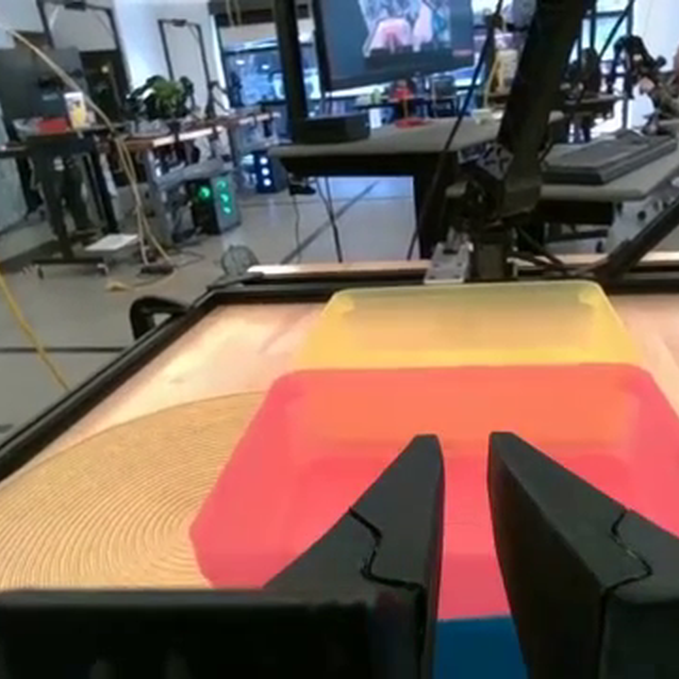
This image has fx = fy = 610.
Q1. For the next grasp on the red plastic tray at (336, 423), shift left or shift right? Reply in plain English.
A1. I'd say left.

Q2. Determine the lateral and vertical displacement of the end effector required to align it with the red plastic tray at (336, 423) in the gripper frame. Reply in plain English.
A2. The gripper should go 60mm left and 152mm down.

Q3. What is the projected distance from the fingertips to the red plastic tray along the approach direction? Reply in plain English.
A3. 308mm more.

